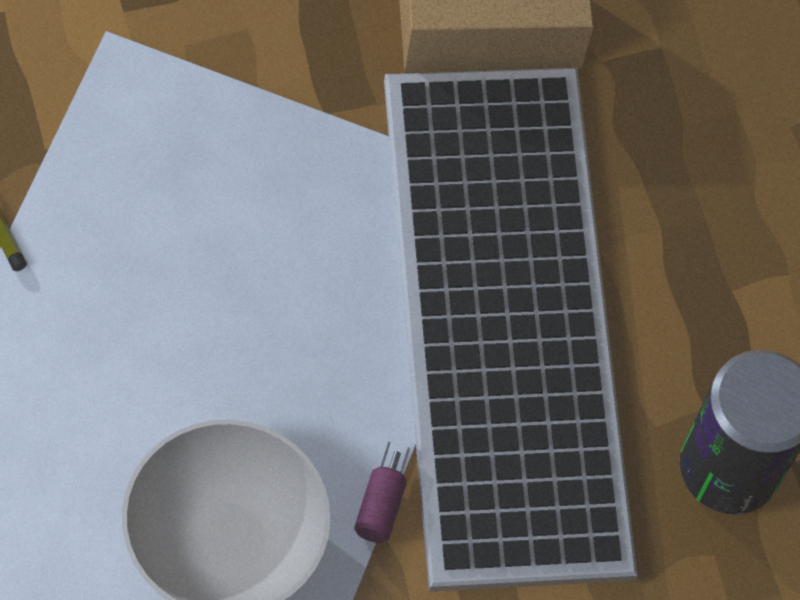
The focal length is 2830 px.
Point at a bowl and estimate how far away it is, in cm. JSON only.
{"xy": [225, 514], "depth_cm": 176.5}
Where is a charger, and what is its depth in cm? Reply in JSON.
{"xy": [382, 500], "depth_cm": 175.1}
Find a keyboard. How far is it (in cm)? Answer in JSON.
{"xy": [507, 331], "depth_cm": 182.1}
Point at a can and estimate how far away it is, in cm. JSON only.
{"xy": [744, 433], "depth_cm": 168.8}
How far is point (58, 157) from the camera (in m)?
1.859
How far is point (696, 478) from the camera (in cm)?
177.4
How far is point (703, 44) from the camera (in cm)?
193.3
